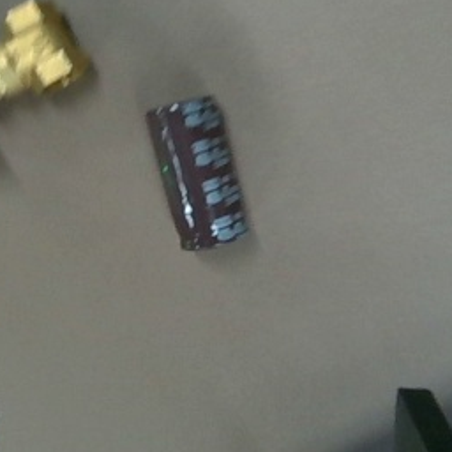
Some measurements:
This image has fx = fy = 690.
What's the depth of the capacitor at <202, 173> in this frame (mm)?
279
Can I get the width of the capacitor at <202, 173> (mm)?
30
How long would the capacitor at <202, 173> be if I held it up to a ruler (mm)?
61
